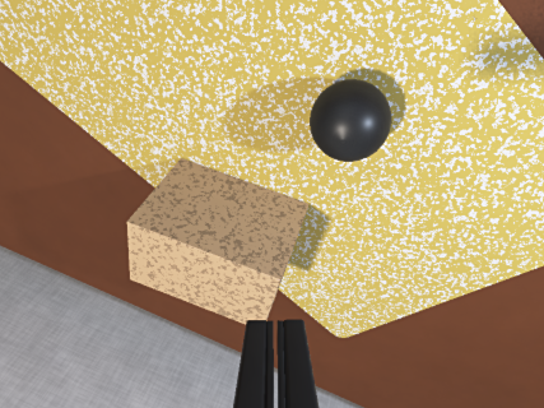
Operator: Which is at a greater distance from the camera, the spot at pixel (209,145) or the spot at pixel (356,153)?
Robot: The spot at pixel (209,145)
Operator: Between the ball at (350,120) and the box at (214,241), what's the distance?
Robot: 143 millimetres
Operator: Please determine how far apart the spot at pixel (222,356) and the spot at pixel (10,214) are.
Robot: 376 millimetres
Operator: I want the one farther from the camera, the spot at pixel (10,214) or the ball at (350,120).
Robot: The spot at pixel (10,214)
Operator: checking depth order, the box at (214,241) or the spot at pixel (49,198) nearer the camera?
Robot: The box at (214,241)
Operator: Roughly how far is the spot at pixel (209,145) from the spot at pixel (85,33) in the actual scene?
Robot: 135 millimetres
Operator: Where along the depth axis is the spot at pixel (222,356), counting from the camera?
Robot: 689 millimetres
Operator: What's the range from the camera to the spot at pixel (339,295)?
Robot: 460 millimetres
